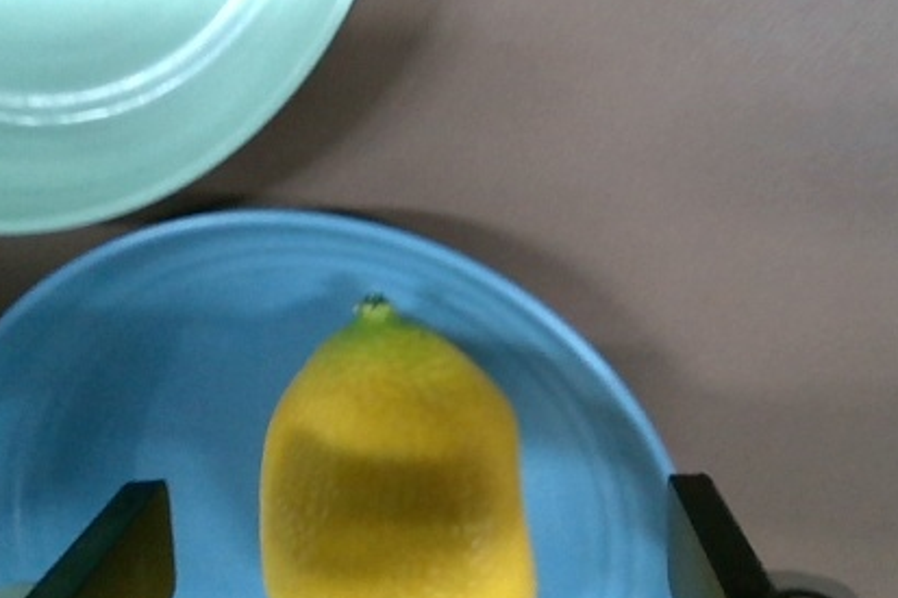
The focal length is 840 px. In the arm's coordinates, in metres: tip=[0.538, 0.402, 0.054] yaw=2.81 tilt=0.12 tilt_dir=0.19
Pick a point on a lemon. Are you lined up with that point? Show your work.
Lemon: at (396, 540)
Going straight down, the gripper lands at: (423, 483)
Error right in the picture ≈ -0.004 m
Error up in the picture ≈ -0.009 m
Picture right, in the arm's axes = (cos(yaw), sin(yaw)) = (cos(2.81), sin(2.81)) = (-0.946, 0.326)
Picture up, in the arm's axes = (-sin(yaw), cos(yaw)) = (-0.326, -0.946)
Move = error right * picture right + error up * picture up = -0.004 * (-0.946, 0.326) + (-0.009) * (-0.326, -0.946) = (0.007, 0.007) m
New position = tip + move = (0.538, 0.402) + (0.007, 0.007) = (0.545, 0.409) m
Distance to move = sqrt(0.007^2 + 0.007^2) = 0.010 m
Lined up (within 0.02 m)? 0.010 < 0.02, so yes
